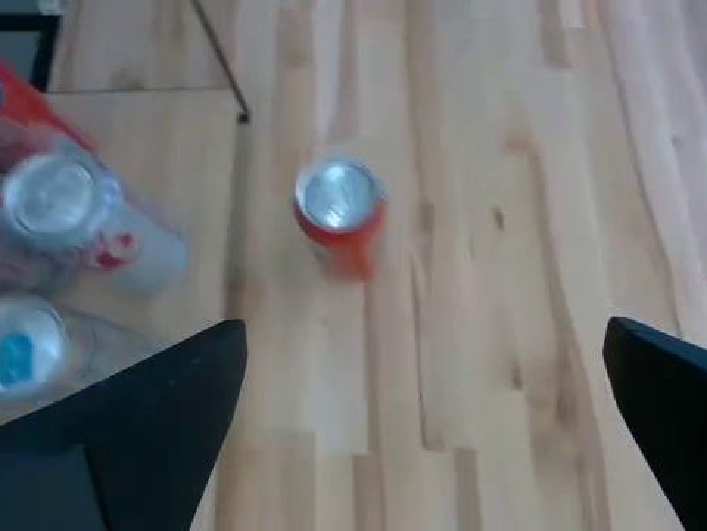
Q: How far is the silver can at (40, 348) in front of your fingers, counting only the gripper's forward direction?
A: about 115 millimetres
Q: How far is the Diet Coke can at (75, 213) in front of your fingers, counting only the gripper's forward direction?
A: about 173 millimetres
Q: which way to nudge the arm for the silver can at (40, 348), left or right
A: left
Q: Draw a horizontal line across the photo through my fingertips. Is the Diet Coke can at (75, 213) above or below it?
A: above
